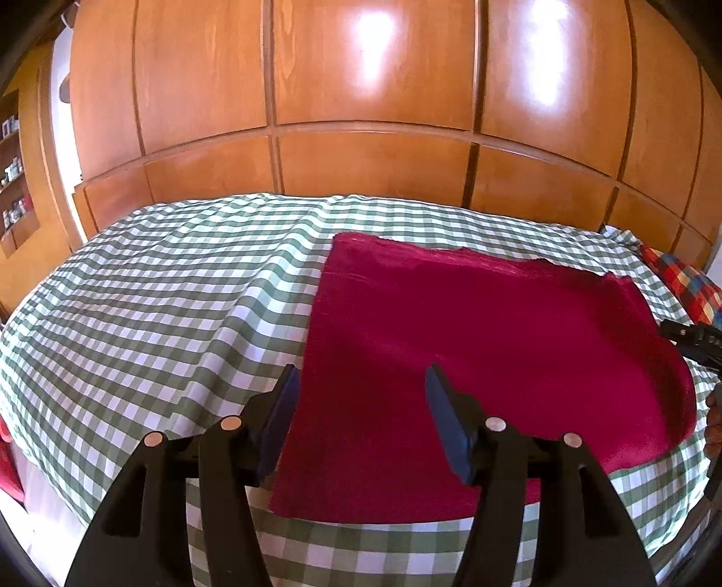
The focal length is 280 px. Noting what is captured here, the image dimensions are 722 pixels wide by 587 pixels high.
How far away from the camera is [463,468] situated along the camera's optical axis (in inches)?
2.73

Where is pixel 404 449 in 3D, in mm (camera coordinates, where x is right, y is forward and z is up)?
(27, 151, -90)

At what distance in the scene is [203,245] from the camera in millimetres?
373

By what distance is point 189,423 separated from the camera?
15.3 centimetres

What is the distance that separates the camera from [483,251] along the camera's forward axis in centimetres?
34.7

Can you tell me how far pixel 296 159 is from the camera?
49.7 centimetres

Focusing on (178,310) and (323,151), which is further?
(323,151)

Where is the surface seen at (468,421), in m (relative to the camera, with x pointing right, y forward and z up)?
(0.035, 0.079, -0.038)

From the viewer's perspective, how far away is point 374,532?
0.393 feet

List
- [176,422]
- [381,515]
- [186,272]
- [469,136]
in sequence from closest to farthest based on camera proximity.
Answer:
[381,515], [176,422], [186,272], [469,136]

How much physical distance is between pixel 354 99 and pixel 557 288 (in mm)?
450

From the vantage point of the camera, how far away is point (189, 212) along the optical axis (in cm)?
45.7

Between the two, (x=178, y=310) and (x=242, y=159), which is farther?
(x=242, y=159)

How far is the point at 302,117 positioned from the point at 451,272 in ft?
1.373

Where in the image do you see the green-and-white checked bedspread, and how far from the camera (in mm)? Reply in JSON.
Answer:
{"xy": [158, 307], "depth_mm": 268}

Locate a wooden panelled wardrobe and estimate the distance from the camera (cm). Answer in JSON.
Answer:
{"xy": [370, 113], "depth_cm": 42.5}

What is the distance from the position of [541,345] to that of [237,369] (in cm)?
26.2

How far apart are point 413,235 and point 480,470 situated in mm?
339

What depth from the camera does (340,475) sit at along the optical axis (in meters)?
0.139

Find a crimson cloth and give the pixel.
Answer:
(474,343)
